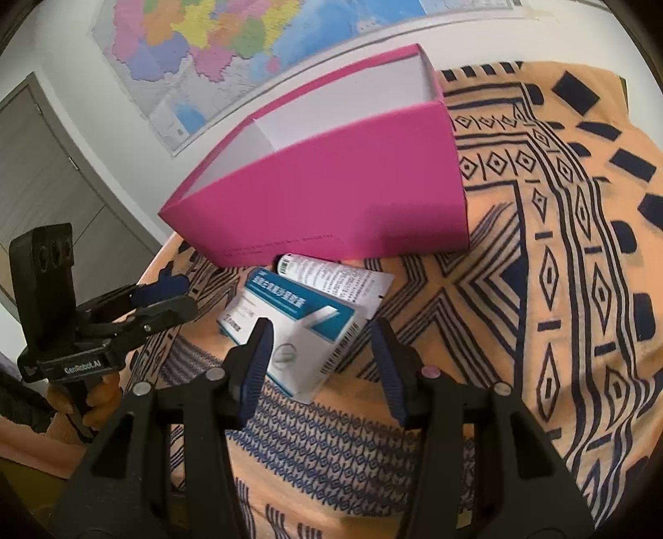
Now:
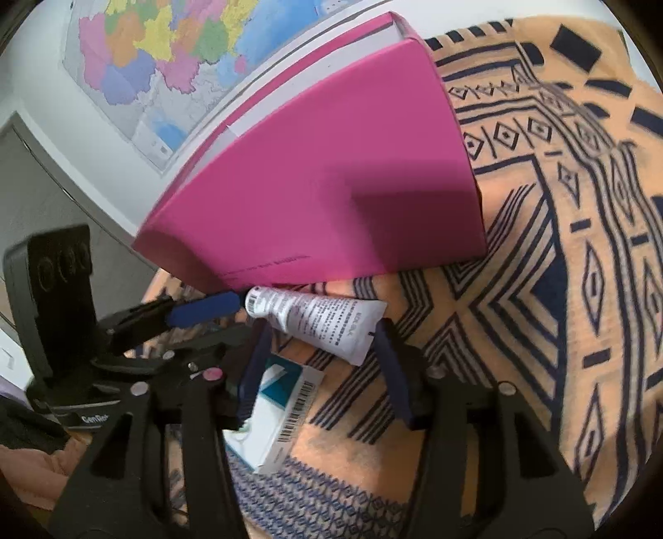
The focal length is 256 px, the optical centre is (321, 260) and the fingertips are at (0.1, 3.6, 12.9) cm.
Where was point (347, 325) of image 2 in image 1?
[362, 288]
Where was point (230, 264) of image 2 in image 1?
[259, 238]
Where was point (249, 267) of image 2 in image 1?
[277, 242]
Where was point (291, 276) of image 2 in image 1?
[314, 252]
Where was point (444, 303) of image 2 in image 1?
[436, 279]
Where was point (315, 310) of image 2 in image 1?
[338, 275]
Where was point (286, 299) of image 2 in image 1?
[315, 264]
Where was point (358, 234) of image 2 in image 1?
[371, 230]
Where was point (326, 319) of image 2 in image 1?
[347, 282]
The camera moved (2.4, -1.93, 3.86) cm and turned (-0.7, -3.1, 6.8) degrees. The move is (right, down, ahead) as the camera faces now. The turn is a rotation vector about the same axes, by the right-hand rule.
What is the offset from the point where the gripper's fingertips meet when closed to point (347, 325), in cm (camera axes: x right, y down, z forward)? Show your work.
Same point in image 1: (362, 288)
Lens distortion: small
With the camera's turn undone = (362, 288) rotated by (0.7, 3.1, -6.8) degrees = (379, 279)
Parallax in y = 279 - 325 = -46 px
Pixels from centre = 279 - 260 = 19 px
Depth = (focal length * move down - pixels from centre * move ahead) / parallax = (256 * (-1.93) - 19 * 3.86) / (-46) = (-494.08 - 73.34) / (-46) = -567.42 / (-46) = 12.3 cm
Right of the camera = (x - centre x) * depth / focal length = (347 - 321) * 12.3 / 256 = 1.2 cm
Down from the camera = (y - centre y) * depth / focal length = (325 - 260) * 12.3 / 256 = 3.1 cm
Offset = (right, down, depth) - fingertips = (1.2, 3.1, 12.3) - (0.1, 3.6, 12.9) = (1.1, -0.5, -0.6) cm
Between the fingers? yes
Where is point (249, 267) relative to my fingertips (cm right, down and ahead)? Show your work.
Same point in image 1: (277, 242)
Lens distortion: small
With the camera's turn undone = (277, 242) rotated by (0.7, 3.1, -6.8) degrees = (289, 244)
Parallax in x = 289 - 249 = 40 px
Pixels from centre = 289 - 321 = -32 px
Depth = (focal length * move right - pixels from centre * move ahead) / parallax = (256 * 2.4 - (-32) * 3.86) / 40 = (614.4 - (-123.52)) / 40 = 737.92 / 40 = 18.4 cm
Right of the camera = (x - centre x) * depth / focal length = (249 - 321) * 18.4 / 256 = -5.2 cm
Down from the camera = (y - centre y) * depth / focal length = (267 - 260) * 18.4 / 256 = 0.5 cm
Offset = (right, down, depth) - fingertips = (-5.2, 0.5, 18.4) - (0.1, 3.6, 12.9) = (-5.3, -3.1, 5.5) cm
Between the fingers? no
